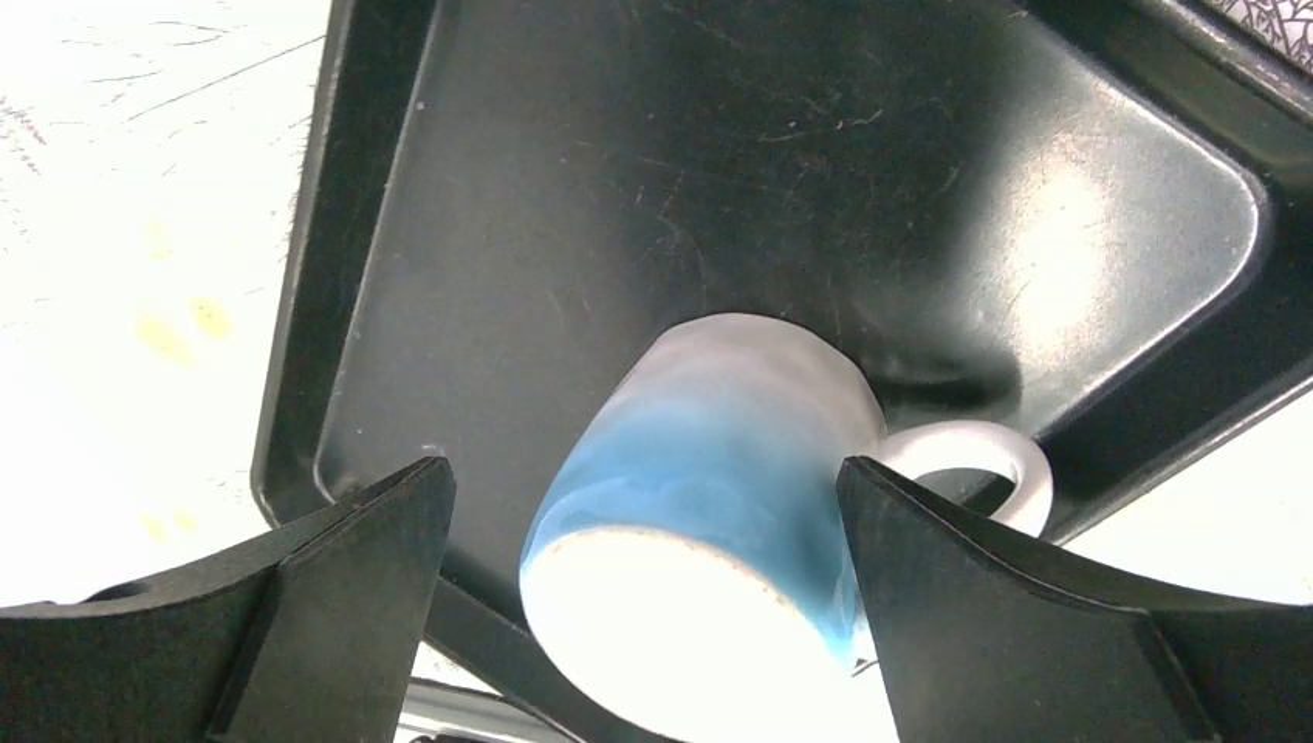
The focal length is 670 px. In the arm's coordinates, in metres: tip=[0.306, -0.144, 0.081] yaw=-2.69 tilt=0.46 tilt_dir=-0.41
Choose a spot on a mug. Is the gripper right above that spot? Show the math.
Mug: at (695, 615)
Going straight down, the gripper lands at: (650, 461)
Gap right in the picture ≈ 0.016 m
Gap up in the picture ≈ -0.027 m
Picture right, in the arm's axes = (cos(yaw), sin(yaw)) = (cos(-2.69), sin(-2.69)) = (-0.900, -0.436)
Picture up, in the arm's axes = (-sin(yaw), cos(yaw)) = (0.436, -0.900)
Move = gap right · picture right + gap up · picture up = 0.016 · (-0.900, -0.436) + (-0.027) · (0.436, -0.900) = (-0.026, 0.017) m
Goal = tip + move = (0.306, -0.144) + (-0.026, 0.017) = (0.280, -0.127) m
Length of the move = √((-0.026)² + 0.017²) = 0.031 m
Lined up (within 0.02 m)? 0.031 ≥ 0.02, so no
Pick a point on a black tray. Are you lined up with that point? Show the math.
Black tray: at (987, 184)
Going straight down, the gripper lands at: (650, 461)
Gap right in the picture ≈ 0.066 m
Gap up in the picture ≈ 0.050 m
Picture right, in the arm's axes = (cos(yaw), sin(yaw)) = (cos(-2.69), sin(-2.69)) = (-0.900, -0.436)
Picture up, in the arm's axes = (-sin(yaw), cos(yaw)) = (0.436, -0.900)
Move = gap right · picture right + gap up · picture up = 0.066 · (-0.900, -0.436) + 0.050 · (0.436, -0.900) = (-0.038, -0.074) m
Goal = tip + move = (0.306, -0.144) + (-0.038, -0.074) = (0.268, -0.218) m
Length of the move = √((-0.038)² + (-0.074)²) = 0.083 m
Lined up (within 0.02 m)? 0.083 ≥ 0.02, so no
